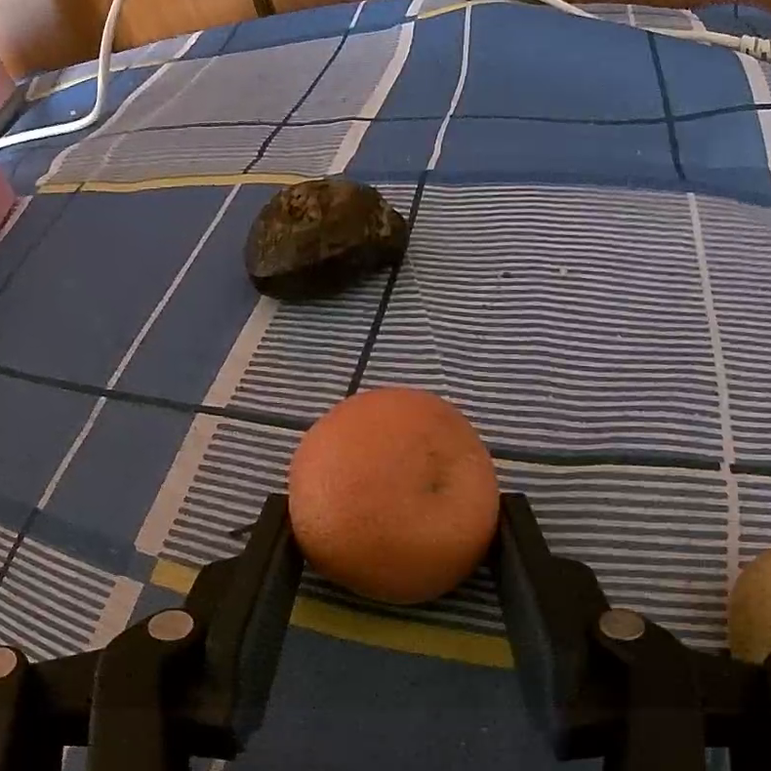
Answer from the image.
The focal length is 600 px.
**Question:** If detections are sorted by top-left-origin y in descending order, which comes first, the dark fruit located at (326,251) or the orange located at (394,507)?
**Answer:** the orange

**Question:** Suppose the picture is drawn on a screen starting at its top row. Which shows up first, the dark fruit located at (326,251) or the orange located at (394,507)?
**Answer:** the dark fruit

